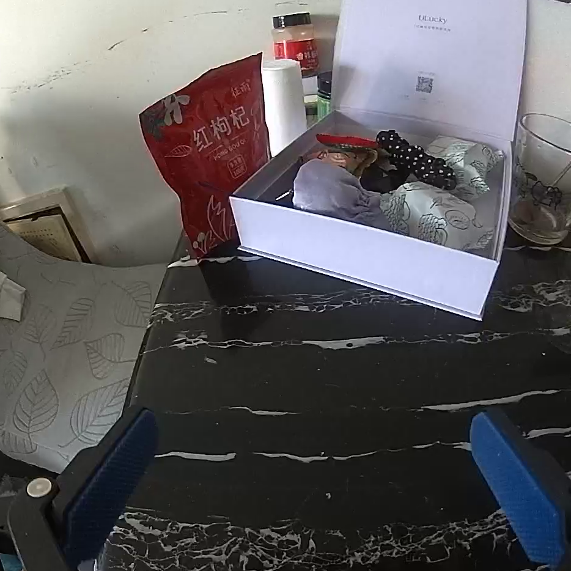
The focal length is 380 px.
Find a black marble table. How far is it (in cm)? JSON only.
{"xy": [351, 363], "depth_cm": 25.8}
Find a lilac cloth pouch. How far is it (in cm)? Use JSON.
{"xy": [329, 191], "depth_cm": 28.6}
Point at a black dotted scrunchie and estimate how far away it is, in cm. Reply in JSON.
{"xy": [412, 152], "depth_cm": 34.6}
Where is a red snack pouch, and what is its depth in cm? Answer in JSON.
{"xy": [207, 156], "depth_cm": 29.8}
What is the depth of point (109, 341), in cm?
64.5
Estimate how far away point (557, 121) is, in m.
0.288
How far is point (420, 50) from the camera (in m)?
0.366
